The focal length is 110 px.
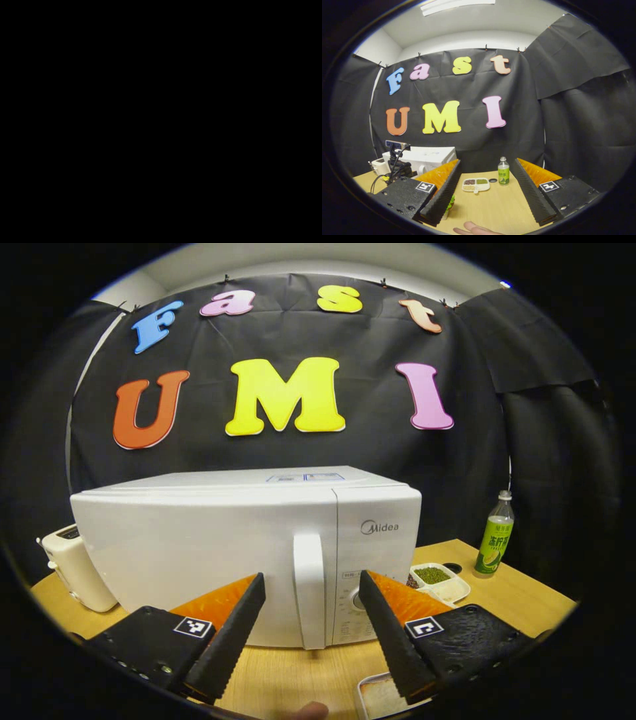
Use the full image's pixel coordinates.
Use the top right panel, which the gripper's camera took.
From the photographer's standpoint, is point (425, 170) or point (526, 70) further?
point (526, 70)

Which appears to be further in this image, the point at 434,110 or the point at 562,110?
the point at 434,110

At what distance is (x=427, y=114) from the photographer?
0.84 m

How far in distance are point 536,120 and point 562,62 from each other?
1.914ft

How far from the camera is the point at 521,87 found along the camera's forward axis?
0.86 m

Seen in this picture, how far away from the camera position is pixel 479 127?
826 mm

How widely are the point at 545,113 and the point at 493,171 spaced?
669mm

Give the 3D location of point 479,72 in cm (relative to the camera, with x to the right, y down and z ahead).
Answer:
(0.0, -46.8, 88.9)

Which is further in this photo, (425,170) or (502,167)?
(502,167)

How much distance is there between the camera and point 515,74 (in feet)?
2.79

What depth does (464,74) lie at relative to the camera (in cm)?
88.9

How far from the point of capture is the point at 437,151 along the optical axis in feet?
1.88

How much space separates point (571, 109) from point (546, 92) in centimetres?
28.0

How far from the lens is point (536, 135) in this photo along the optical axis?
0.78m

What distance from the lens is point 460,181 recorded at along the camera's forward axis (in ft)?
1.86

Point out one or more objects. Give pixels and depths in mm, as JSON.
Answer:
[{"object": "white divided dish", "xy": [476, 184], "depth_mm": 506}]

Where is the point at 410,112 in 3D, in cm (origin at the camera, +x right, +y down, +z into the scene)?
(-63.2, -5.6, 81.5)

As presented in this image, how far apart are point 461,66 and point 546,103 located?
2.804 ft
